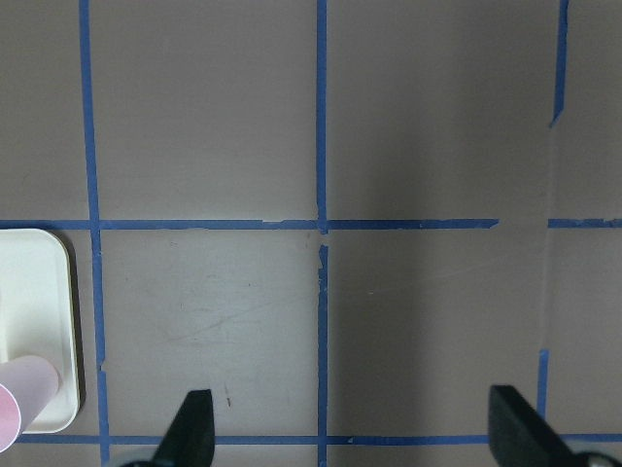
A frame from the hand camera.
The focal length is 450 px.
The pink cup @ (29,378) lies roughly 41.4 cm from the fingertips.
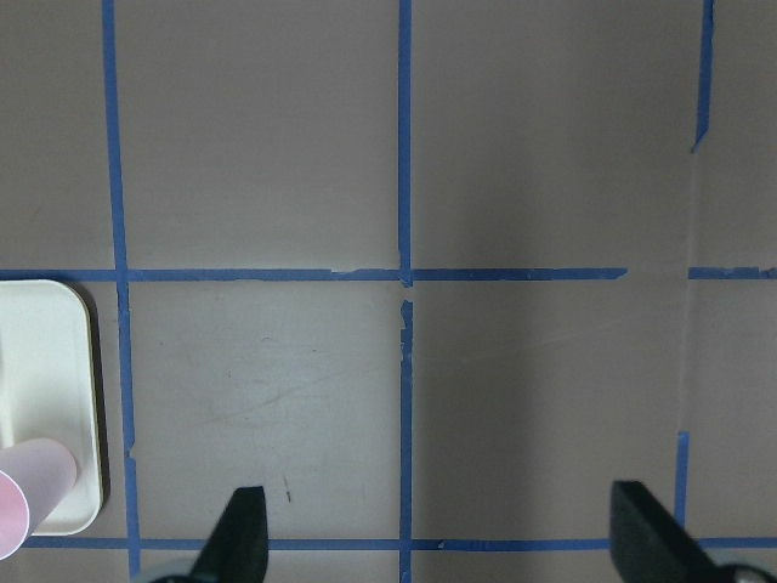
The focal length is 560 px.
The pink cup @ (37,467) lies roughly 40.9 cm from the fingertips.
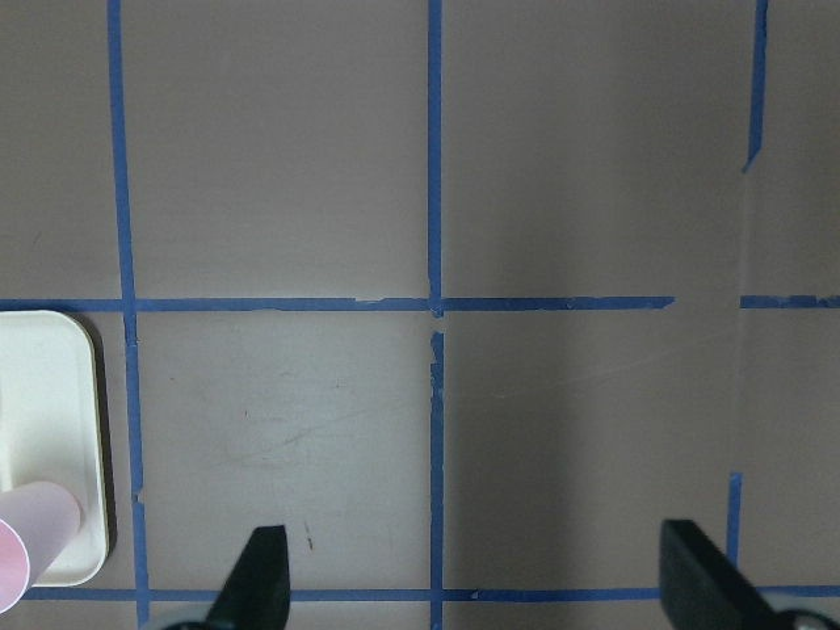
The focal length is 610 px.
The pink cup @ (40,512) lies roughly 41.3 cm from the fingertips.
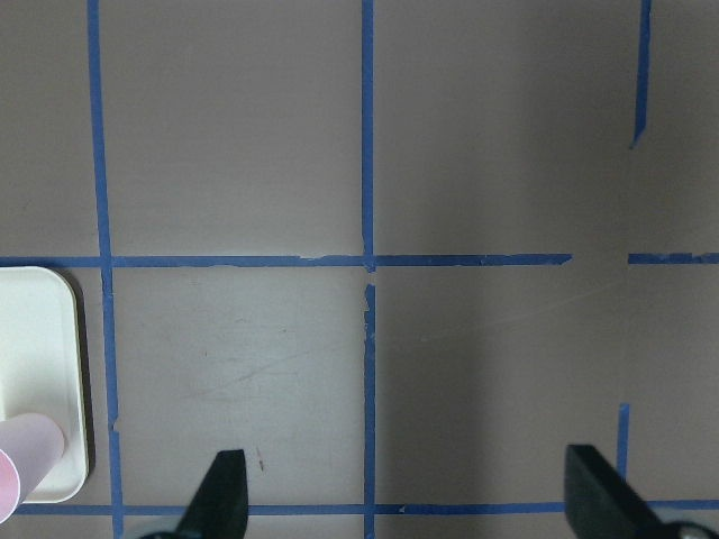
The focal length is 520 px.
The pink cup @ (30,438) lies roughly 41.8 cm from the fingertips.
